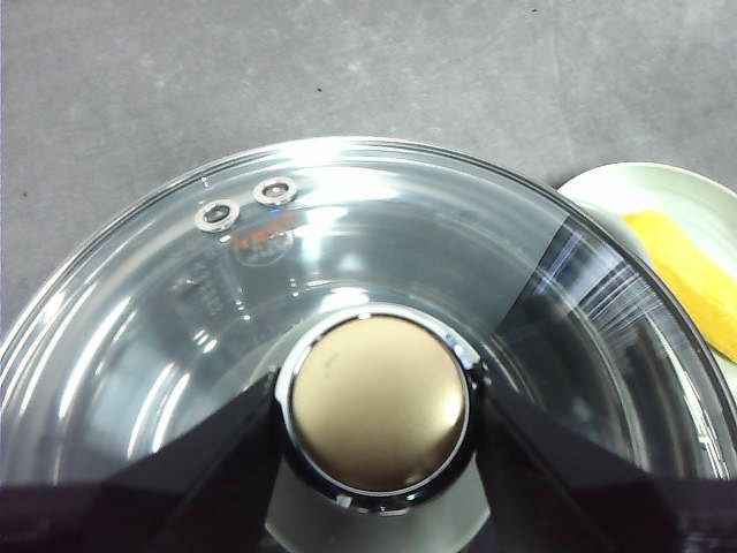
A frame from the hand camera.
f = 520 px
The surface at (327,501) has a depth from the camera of 11 cm.
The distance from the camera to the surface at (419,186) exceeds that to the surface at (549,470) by 11 cm.
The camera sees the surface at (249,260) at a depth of 19 cm.
